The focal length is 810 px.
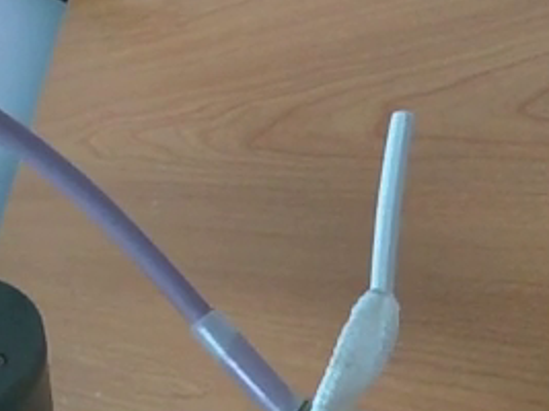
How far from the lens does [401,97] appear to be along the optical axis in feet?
1.513

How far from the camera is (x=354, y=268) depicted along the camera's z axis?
0.448 metres

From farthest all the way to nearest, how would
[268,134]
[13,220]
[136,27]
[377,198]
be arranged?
[13,220]
[136,27]
[268,134]
[377,198]

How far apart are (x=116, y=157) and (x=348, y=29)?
0.760 feet

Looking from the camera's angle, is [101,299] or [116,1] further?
[116,1]

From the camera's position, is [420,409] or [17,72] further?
[17,72]

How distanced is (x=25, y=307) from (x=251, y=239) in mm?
303

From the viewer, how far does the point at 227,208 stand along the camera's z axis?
0.535 metres

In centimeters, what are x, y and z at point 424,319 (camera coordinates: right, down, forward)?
(7.7, 5.8, 40.7)

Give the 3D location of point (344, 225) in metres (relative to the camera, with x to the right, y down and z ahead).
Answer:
(0.040, 0.011, 0.462)

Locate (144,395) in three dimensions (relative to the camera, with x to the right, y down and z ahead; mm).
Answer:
(-85, 126, 536)

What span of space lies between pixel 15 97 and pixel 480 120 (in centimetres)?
53.9

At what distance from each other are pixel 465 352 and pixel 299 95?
21.1 cm

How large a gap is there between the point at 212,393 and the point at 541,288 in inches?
8.63

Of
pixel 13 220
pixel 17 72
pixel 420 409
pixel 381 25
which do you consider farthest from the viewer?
pixel 17 72

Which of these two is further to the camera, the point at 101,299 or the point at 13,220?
the point at 13,220

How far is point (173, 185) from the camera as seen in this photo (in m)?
0.584

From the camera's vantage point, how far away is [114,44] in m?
0.703

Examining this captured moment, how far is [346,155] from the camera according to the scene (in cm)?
47.7

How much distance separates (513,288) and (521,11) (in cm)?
15.0

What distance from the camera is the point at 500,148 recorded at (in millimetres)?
406

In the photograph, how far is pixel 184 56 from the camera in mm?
625

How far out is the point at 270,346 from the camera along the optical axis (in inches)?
18.64
